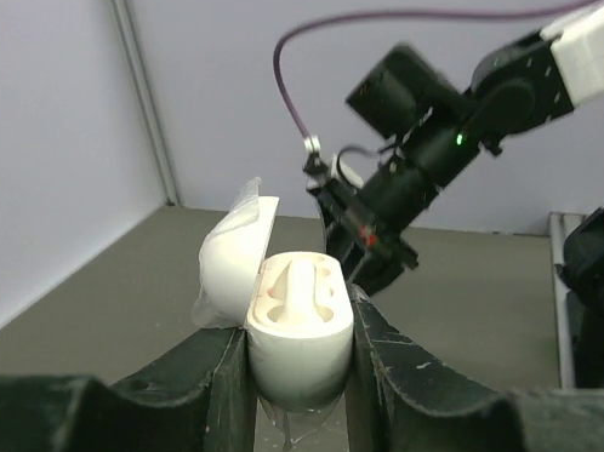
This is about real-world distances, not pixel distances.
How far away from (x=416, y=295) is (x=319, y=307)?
53.4 centimetres

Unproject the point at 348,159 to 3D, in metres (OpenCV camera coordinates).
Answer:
(0.081, -0.116, 0.828)

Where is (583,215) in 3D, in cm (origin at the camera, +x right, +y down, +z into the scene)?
(43.7, -1.7, 73.2)

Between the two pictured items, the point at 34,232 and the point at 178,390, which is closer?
the point at 178,390

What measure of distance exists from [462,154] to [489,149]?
2.1 cm

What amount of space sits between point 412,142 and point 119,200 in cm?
65.8

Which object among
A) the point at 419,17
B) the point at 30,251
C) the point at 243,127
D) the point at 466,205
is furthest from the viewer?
the point at 243,127

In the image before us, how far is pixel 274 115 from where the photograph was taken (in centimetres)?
84.4

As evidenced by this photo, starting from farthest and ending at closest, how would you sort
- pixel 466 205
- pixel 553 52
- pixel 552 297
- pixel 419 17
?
pixel 466 205 → pixel 419 17 → pixel 552 297 → pixel 553 52

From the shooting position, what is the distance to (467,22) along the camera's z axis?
26.06 inches

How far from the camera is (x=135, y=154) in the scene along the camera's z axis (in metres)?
0.922

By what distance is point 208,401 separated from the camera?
2.61 inches

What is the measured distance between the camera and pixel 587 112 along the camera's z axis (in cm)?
66.6

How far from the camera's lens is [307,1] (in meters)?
0.730

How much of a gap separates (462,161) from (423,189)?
40mm

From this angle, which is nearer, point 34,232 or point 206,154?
point 34,232

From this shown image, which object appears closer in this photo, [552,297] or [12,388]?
[12,388]

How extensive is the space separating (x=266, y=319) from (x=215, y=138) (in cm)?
84.9

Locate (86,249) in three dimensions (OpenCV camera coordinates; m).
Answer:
(-0.378, 0.041, 0.824)

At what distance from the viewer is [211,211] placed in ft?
3.017

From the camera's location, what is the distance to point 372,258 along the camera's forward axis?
39.6cm

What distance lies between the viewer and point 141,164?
0.942m

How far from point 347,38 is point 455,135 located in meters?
0.409
